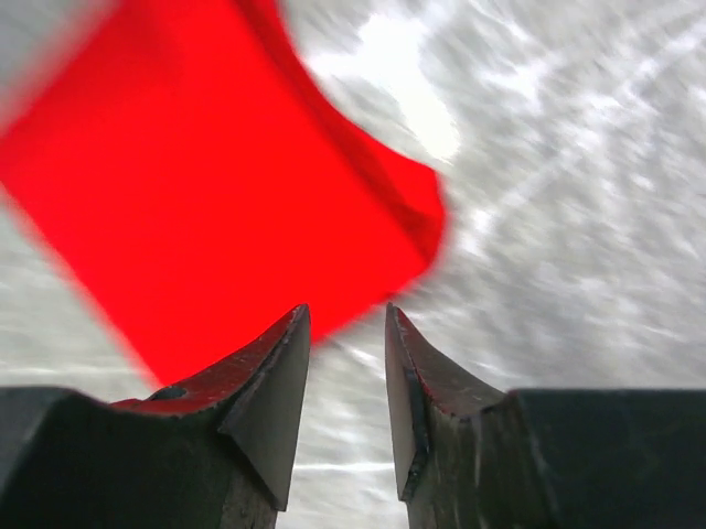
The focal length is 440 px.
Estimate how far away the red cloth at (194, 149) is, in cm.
28.3
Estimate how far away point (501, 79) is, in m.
0.23
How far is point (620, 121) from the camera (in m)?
0.22
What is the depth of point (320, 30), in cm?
25.0
